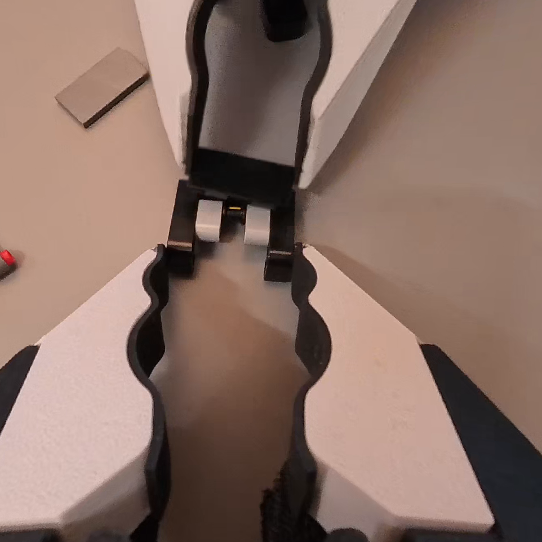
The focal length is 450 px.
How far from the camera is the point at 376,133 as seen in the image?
6.89 inches

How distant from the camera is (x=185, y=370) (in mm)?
143

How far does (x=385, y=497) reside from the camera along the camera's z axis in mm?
64

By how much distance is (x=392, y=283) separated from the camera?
0.159m

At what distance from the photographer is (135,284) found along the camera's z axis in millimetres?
109

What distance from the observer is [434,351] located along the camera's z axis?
0.307 ft

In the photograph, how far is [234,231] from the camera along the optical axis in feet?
0.518

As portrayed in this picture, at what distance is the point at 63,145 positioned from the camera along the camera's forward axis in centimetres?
16.0

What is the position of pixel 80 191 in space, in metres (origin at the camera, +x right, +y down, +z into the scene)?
(-0.068, -0.027, 0.156)

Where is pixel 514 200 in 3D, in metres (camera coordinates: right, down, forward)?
(0.086, -0.024, 0.173)

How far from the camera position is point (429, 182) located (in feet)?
0.563

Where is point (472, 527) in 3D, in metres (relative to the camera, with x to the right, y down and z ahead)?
(0.027, 0.035, 0.062)
